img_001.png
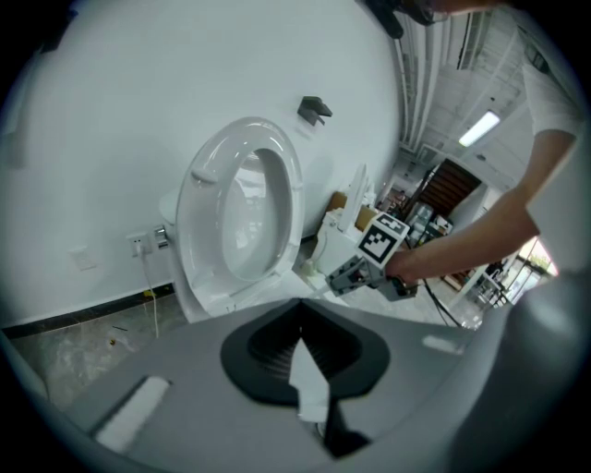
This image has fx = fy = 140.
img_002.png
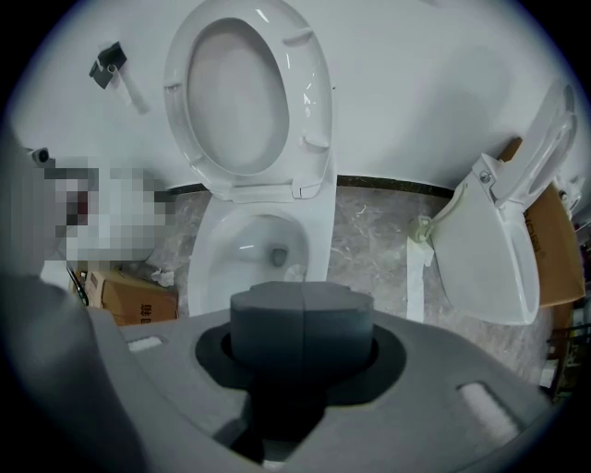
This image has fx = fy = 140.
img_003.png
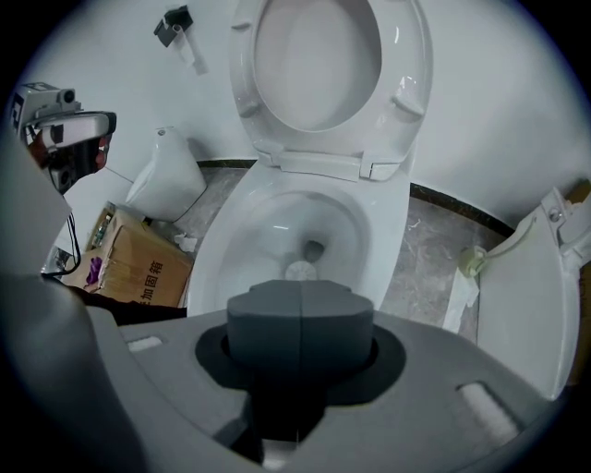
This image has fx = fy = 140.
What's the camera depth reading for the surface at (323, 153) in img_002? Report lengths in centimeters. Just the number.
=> 25
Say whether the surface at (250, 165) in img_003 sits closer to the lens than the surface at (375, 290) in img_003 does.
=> No
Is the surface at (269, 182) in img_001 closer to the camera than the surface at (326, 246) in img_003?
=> Yes
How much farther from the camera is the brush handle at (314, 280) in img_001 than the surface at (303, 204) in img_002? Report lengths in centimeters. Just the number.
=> 76
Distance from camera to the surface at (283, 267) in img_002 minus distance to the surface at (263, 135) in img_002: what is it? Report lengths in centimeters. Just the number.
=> 26
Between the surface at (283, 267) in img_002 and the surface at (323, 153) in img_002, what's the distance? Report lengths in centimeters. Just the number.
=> 43
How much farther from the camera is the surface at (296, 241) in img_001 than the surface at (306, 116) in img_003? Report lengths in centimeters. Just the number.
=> 22
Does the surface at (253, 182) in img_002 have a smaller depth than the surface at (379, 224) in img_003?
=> No
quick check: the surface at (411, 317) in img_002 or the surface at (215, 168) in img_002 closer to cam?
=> surface at (215, 168) in img_002
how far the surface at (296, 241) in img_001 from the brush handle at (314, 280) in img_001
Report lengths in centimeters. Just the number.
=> 76
